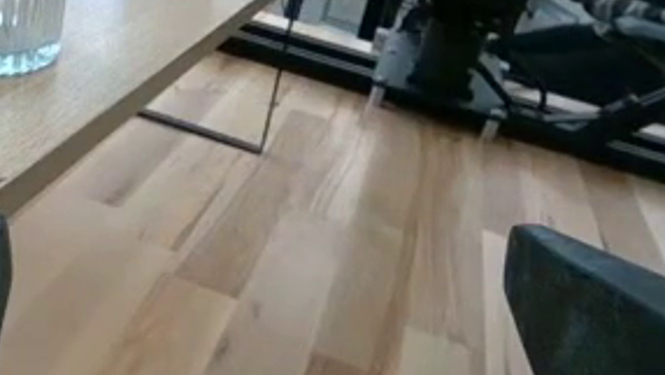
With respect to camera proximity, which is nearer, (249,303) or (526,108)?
(249,303)

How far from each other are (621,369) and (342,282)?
367mm

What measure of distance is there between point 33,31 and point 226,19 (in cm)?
13.0

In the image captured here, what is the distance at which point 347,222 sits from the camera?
0.519 metres

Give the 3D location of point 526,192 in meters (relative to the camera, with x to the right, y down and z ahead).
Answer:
(0.151, 0.002, 0.640)

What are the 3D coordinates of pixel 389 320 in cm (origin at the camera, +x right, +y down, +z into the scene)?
(2.9, 7.3, 43.8)

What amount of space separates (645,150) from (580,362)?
27.74 inches

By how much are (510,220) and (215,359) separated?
0.294m

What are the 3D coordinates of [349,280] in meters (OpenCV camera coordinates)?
(0.008, 0.055, 0.461)

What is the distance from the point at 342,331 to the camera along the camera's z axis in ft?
1.367

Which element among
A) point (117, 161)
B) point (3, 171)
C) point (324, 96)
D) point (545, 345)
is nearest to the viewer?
point (545, 345)

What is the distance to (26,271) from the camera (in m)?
0.382

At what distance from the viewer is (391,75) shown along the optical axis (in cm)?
73.8

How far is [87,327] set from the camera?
1.186 ft

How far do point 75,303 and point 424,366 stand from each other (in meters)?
0.183

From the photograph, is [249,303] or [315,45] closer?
[249,303]

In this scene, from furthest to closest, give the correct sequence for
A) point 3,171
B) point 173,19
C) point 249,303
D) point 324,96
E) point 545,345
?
1. point 324,96
2. point 249,303
3. point 173,19
4. point 3,171
5. point 545,345

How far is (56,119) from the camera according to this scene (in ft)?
0.724

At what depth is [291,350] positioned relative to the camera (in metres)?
0.392

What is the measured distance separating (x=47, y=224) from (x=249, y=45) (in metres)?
0.380

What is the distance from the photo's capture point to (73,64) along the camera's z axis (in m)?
0.261

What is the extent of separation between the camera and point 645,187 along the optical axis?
716 mm

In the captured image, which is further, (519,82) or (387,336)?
(519,82)
